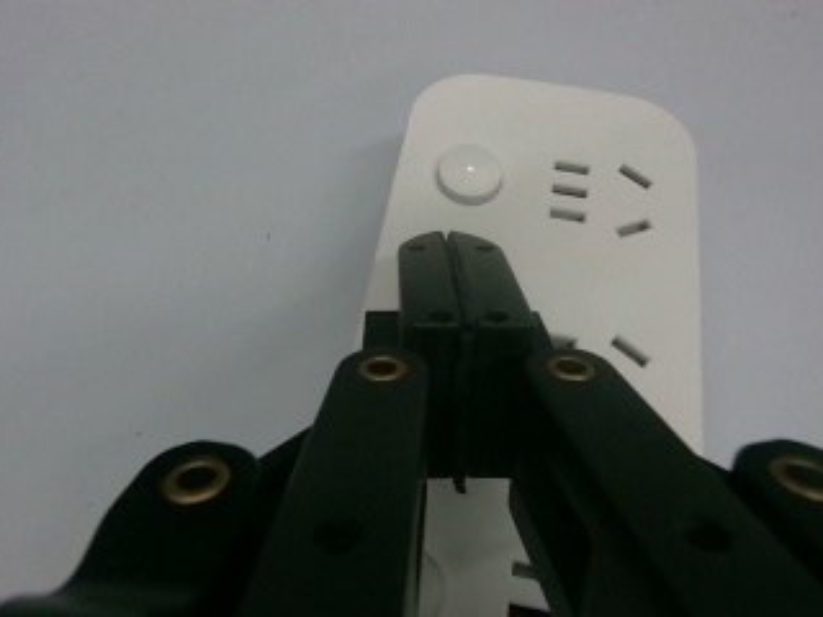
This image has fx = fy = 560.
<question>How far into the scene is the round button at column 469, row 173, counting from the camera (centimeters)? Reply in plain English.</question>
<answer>Seen from the camera, the round button at column 469, row 173 lies at a depth of 12.6 centimeters.</answer>
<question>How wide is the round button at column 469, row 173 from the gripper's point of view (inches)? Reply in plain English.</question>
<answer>The estimated width of the round button at column 469, row 173 is 0.6 inches.</answer>
